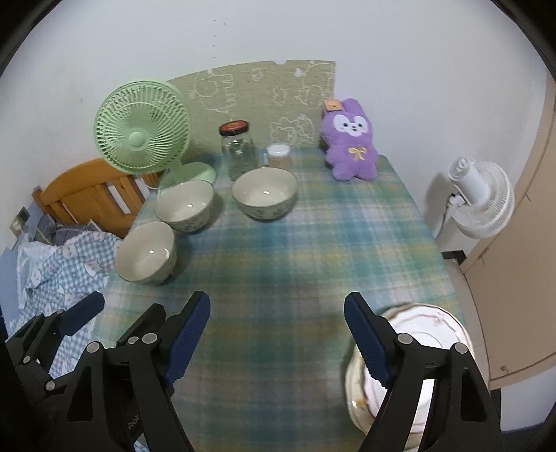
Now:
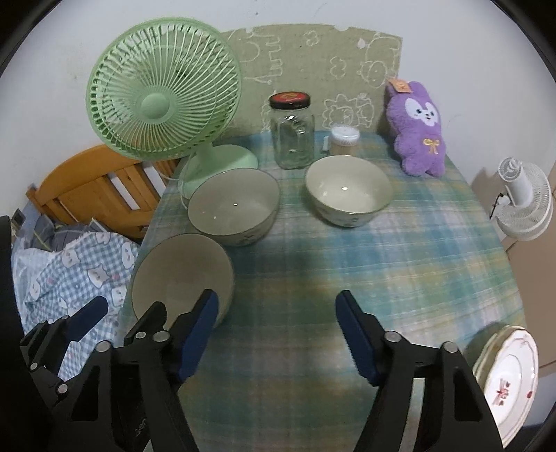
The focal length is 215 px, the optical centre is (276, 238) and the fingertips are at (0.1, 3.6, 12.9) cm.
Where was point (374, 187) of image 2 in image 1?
[289, 190]
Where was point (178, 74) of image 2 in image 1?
[150, 119]
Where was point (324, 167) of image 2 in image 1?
[249, 178]
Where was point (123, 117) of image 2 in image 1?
[118, 145]
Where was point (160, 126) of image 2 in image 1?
[140, 152]
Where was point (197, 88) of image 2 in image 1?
[163, 127]
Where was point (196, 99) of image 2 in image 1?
[162, 135]
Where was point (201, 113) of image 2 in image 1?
[166, 144]
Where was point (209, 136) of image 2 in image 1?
[174, 158]
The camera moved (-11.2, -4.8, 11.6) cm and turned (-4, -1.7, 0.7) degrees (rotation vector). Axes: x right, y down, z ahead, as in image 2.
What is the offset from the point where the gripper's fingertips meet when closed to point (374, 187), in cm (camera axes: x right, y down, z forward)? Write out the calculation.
In image 1: (289, 190)
Lens distortion: too large to triangulate
Estimated depth: about 28.9 cm
Right of the camera: about 14.6 cm
Down from the camera: about -7.5 cm
Offset = (right, down, depth) - fingertips = (14.6, -7.5, 28.9) - (0.1, 3.6, 12.9) = (14.5, -11.1, 16.0) cm
Between the fingers? no
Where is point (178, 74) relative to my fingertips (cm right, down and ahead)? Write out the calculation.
In image 1: (150, 119)
Lens distortion: too large to triangulate
Estimated depth: about 16.8 cm
Right of the camera: about -10.9 cm
Down from the camera: about -18.3 cm
Offset = (right, down, depth) - fingertips = (-10.9, -18.3, 16.8) - (0.1, 3.6, 12.9) = (-11.0, -21.9, 3.9) cm
Between the fingers? no
